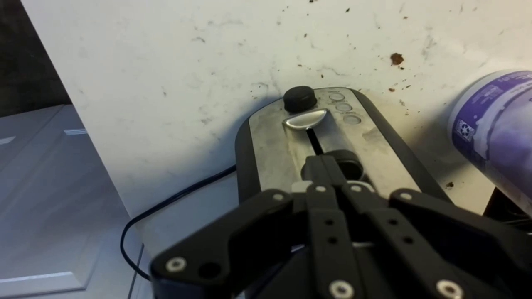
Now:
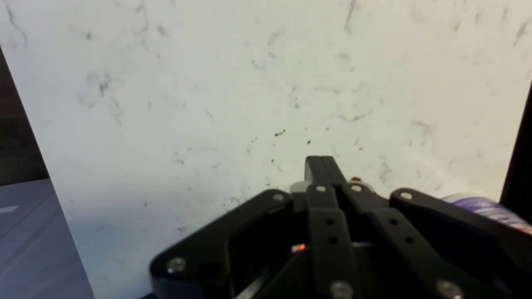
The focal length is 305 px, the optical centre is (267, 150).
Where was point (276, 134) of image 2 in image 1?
[310, 1]
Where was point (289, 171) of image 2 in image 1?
[323, 48]
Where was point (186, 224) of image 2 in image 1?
[211, 114]
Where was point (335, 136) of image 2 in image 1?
[378, 1]
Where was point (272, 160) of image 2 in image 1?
[305, 35]
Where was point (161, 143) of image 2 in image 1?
[177, 15]
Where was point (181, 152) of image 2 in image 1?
[201, 26]
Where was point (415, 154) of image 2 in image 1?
[465, 23]
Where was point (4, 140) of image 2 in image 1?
out of view
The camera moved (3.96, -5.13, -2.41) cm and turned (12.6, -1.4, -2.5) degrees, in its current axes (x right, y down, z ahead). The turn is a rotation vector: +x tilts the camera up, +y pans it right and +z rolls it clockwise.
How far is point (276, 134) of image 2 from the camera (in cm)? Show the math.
Match in image 1: (310, 1)
Lens distortion: small
With the camera's turn undone = (310, 1) rotated by (-12.6, 1.4, 2.5) degrees = (319, 79)
Disparity in y = 79 - 134 = -55 px
Pixels from centre = 79 - 150 = -71 px
Depth = (focal length · move down - pixels from centre · move ahead) / disparity = (305 · (-5.13) - (-71) · (-2.41)) / (-55) = (-1564.65 - 171.11) / (-55) = -1735.76 / (-55) = 31.6 cm
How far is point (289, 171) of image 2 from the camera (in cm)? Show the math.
Match in image 1: (323, 48)
Lens distortion: small
With the camera's turn undone = (323, 48) rotated by (-12.6, 1.4, 2.5) degrees = (331, 121)
Disparity in y = 121 - 171 = -50 px
Pixels from centre = 121 - 150 = -29 px
Depth = (focal length · move down - pixels from centre · move ahead) / disparity = (305 · (-5.13) - (-29) · (-2.41)) / (-50) = (-1564.65 - 69.89) / (-50) = -1634.54 / (-50) = 32.7 cm
